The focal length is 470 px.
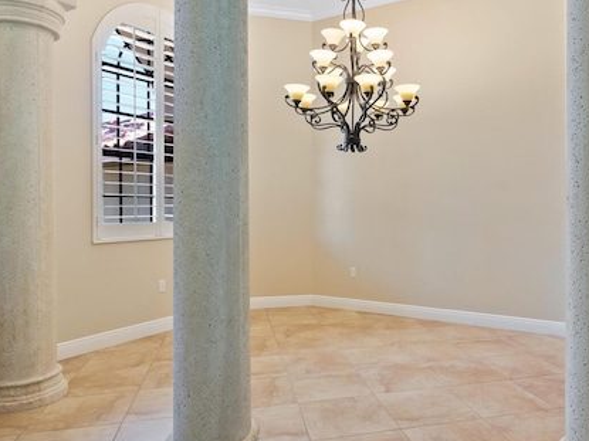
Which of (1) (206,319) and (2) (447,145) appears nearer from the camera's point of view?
(1) (206,319)

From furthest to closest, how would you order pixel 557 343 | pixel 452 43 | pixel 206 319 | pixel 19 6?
pixel 452 43 → pixel 557 343 → pixel 19 6 → pixel 206 319

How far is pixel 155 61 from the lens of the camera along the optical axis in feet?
15.7

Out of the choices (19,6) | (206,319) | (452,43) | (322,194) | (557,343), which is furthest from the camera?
(322,194)

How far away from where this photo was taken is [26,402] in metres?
3.24

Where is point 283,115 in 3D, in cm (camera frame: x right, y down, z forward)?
(-12, -126, 568)

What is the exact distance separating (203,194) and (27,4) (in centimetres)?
209

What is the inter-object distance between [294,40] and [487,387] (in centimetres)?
437

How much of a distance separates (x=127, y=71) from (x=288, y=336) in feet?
9.55

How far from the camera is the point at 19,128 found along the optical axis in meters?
3.22

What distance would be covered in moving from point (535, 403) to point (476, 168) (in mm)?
2477

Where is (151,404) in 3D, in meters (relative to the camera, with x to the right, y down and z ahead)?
(-0.90, 1.17, 3.22)

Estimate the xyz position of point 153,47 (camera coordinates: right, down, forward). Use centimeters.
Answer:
(-134, -169, 476)

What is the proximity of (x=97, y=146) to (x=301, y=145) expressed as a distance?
2276 mm

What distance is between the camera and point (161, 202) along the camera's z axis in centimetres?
484

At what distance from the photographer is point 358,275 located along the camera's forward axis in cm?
552

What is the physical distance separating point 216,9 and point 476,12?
3.56 m

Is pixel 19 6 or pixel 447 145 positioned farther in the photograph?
pixel 447 145

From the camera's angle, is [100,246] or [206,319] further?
[100,246]

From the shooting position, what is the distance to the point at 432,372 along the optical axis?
3536mm

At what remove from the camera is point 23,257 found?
10.7 feet

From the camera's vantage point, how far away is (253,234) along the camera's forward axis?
572 cm

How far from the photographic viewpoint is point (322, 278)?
19.0 feet
